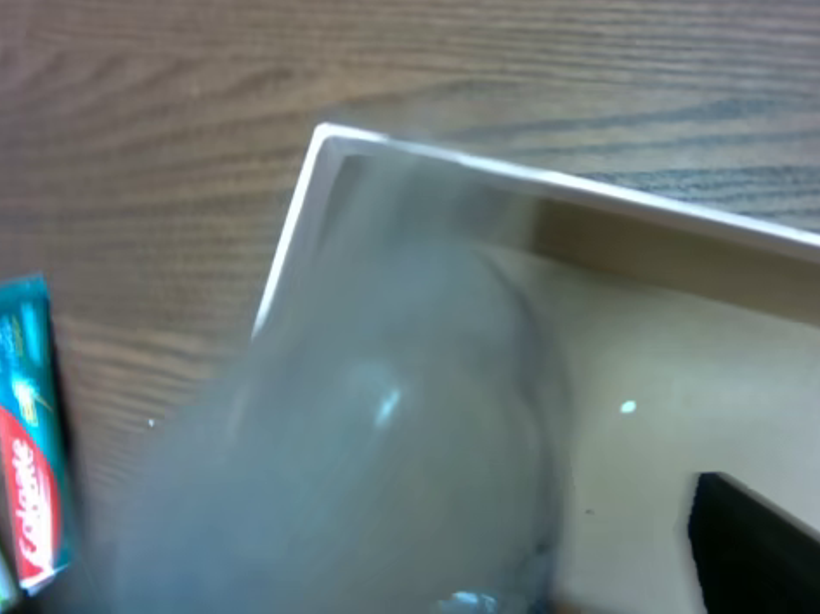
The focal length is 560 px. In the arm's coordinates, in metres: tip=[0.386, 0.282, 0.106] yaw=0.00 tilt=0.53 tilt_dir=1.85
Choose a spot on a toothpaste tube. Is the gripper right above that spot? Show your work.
Toothpaste tube: pixel (2, 311)
Where the gripper would land: (513, 423)
Gap right in the image ≈ -0.217 m
Gap up in the image ≈ 0.040 m
Image right, in the arm's axes = (cos(yaw), sin(yaw)) = (cos(0.00), sin(0.00)) = (1.000, 0.000)
Image up, in the arm's axes = (-sin(yaw), cos(yaw)) = (0.000, 1.000)
Move = gap right × image right + gap up × image up = -0.217 × (1.000, 0.000) + 0.040 × (0.000, 1.000) = (-0.217, 0.040) m
Goal = tip + move = (0.386, 0.282) + (-0.217, 0.040) = (0.169, 0.322) m
Distance to move = √((-0.217)² + 0.040²) = 0.221 m
Lined up (within 0.02 m)? 0.221 ≥ 0.02, so no
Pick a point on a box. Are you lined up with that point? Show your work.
Box: pixel (794, 359)
Where the gripper would land: (513, 423)
Gap right in the image ≈ 0.094 m
Gap up in the image ≈ 0.022 m
Image right, in the arm's axes = (cos(yaw), sin(yaw)) = (cos(0.00), sin(0.00)) = (1.000, 0.000)
Image up, in the arm's axes = (-sin(yaw), cos(yaw)) = (0.000, 1.000)
Move = gap right × image right + gap up × image up = 0.094 × (1.000, 0.000) + 0.022 × (0.000, 1.000) = (0.094, 0.022) m
Goal = tip + move = (0.386, 0.282) + (0.094, 0.022) = (0.480, 0.304) m
Distance to move = √(0.094² + 0.022²) = 0.097 m
Lined up (within 0.02 m)? 0.097 ≥ 0.02, so no
